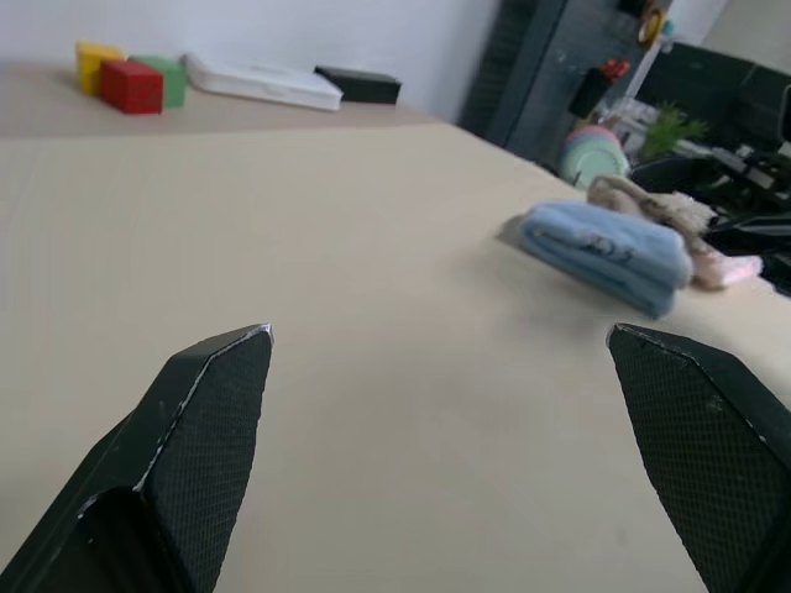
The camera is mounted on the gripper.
Question: how long is the thing, the towel at pixel x=633, y=258
Give it in millimetres.
Answer: 153 millimeters.

